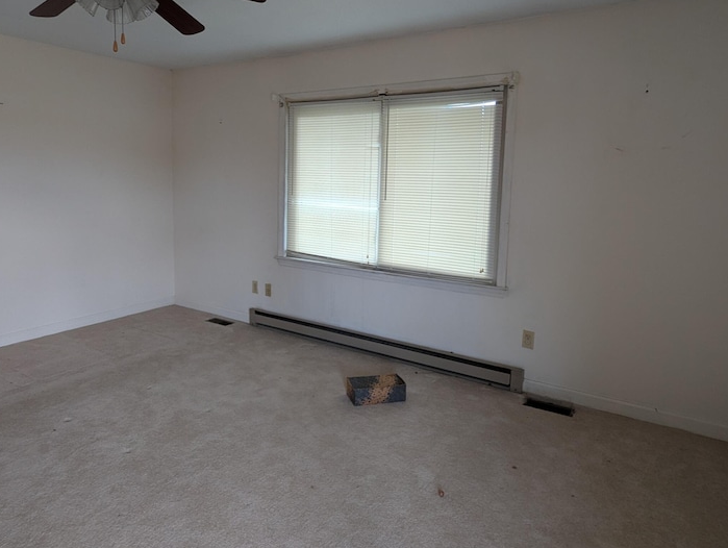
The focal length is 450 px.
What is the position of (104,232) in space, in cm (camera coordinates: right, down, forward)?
(-243, -39, 401)

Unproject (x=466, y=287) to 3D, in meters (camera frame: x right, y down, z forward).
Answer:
(0.69, 0.07, 3.19)

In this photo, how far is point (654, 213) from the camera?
8.54 ft

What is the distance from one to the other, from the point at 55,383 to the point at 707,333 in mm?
3876

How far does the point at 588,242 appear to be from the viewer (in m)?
2.79

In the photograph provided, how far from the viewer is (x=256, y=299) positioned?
4.17 meters

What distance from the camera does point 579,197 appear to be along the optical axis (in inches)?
109

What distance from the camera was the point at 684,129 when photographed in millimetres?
2466

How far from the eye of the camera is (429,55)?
304cm

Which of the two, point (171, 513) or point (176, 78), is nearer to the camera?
point (171, 513)

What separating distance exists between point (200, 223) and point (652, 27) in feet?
12.8

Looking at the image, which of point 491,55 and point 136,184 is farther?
point 136,184

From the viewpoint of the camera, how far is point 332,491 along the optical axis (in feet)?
6.75

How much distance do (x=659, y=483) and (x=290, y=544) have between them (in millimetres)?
1678

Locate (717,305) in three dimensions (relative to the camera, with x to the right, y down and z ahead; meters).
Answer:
(1.88, 0.15, 2.56)

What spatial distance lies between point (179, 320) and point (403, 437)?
104 inches

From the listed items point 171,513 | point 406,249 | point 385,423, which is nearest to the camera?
point 171,513

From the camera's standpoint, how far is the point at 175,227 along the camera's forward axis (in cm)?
461

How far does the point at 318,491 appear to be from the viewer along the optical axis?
2.05 metres

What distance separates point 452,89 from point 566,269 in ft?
4.58

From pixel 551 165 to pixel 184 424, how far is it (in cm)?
264

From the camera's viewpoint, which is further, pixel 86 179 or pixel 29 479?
pixel 86 179

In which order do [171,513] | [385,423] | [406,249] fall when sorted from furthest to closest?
[406,249] > [385,423] > [171,513]
